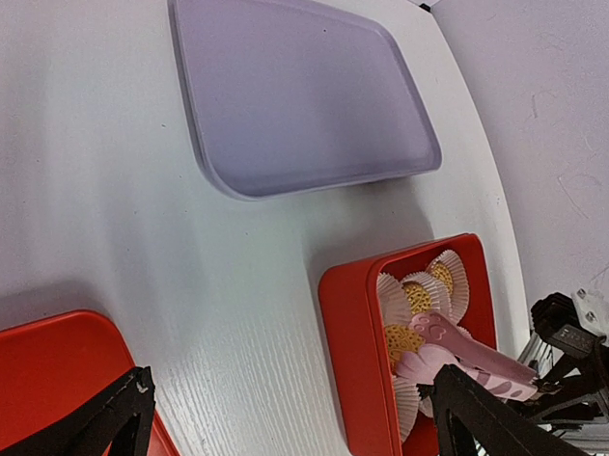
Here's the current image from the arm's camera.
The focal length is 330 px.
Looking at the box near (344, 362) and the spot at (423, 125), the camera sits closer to the box near (344, 362).
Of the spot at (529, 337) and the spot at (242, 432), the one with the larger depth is the spot at (529, 337).
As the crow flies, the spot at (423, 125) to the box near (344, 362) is 0.311 metres.
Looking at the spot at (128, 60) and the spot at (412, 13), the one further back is the spot at (412, 13).
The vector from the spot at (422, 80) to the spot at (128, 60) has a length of 0.402 metres.
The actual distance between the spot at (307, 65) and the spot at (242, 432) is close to 0.322 metres.
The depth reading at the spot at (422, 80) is 0.437 metres.
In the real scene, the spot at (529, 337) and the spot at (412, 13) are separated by 0.662 metres, point to point.
